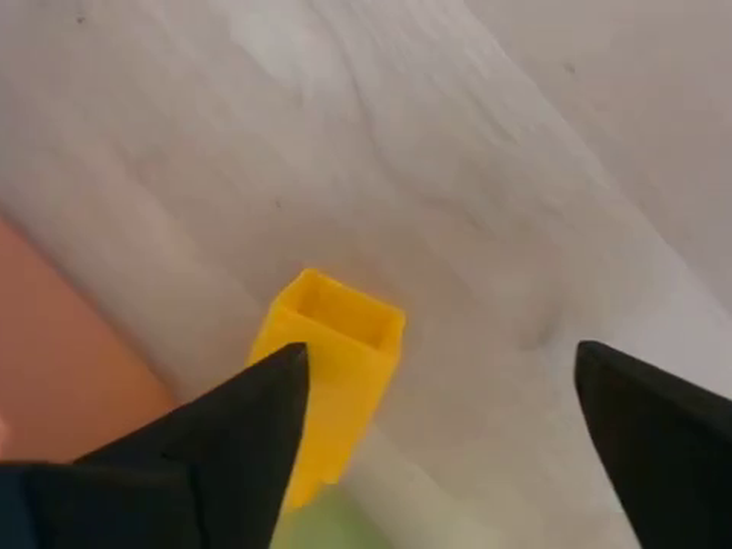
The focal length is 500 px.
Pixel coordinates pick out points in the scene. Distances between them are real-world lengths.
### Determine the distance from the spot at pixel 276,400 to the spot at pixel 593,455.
0.102 m.

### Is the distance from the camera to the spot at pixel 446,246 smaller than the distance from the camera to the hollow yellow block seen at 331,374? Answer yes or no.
No.

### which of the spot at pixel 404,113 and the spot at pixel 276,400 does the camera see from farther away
The spot at pixel 404,113.

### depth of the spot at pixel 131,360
0.146 m.

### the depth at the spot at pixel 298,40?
0.122 m.

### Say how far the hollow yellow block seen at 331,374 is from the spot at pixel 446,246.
0.046 m.

